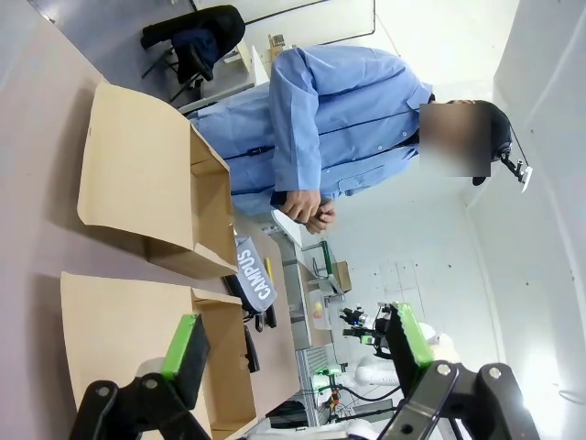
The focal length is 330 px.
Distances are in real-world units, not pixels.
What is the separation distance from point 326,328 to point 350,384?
0.494 m

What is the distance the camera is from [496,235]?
11.035 ft

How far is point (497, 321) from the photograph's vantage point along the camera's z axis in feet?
10.909

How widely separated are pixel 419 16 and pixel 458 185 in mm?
2421

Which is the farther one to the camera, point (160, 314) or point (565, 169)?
point (565, 169)

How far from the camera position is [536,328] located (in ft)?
8.333

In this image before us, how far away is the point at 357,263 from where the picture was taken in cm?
397.6

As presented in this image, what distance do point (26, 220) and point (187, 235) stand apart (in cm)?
23.7

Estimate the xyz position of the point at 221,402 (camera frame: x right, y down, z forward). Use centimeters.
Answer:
(-13.5, 33.5, 55.5)

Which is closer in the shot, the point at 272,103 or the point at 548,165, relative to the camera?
the point at 272,103

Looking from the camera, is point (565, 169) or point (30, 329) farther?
point (565, 169)

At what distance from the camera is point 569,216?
203.7 cm

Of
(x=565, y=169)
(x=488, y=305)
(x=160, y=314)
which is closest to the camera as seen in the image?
(x=160, y=314)

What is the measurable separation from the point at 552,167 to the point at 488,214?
55.48 inches

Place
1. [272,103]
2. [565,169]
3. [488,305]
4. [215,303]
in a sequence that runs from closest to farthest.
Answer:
[215,303] < [272,103] < [565,169] < [488,305]

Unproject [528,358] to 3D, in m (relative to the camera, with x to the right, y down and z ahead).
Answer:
(2.432, 1.380, 2.611)

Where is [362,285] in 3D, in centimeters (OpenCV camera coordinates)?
(82.4, 72.0, 384.5)

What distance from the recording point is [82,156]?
38.3cm

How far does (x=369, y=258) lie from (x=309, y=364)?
2161mm

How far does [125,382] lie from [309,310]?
74.70 inches

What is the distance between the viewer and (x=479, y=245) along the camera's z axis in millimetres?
3769

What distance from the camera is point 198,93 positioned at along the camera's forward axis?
2743mm

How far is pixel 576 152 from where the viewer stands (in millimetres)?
1836
